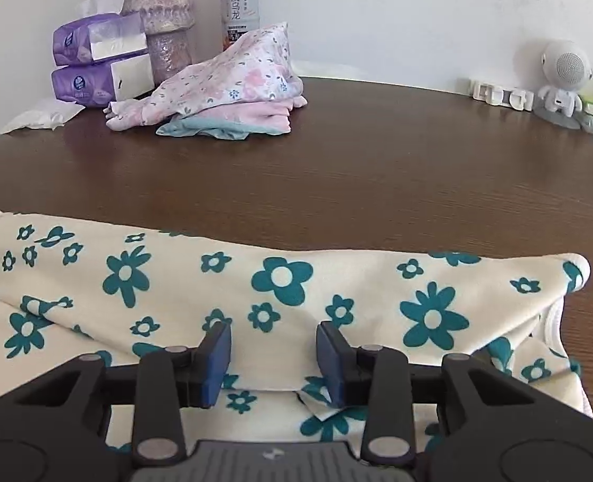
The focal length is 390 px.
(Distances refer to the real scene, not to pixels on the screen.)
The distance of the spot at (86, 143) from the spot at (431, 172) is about 370 mm.
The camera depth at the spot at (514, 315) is 146 mm.
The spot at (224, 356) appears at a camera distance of 122 mm.
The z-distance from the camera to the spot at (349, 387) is 92 mm.
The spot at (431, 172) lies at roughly 327 mm from the camera.
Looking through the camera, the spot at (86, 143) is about 399 mm away.
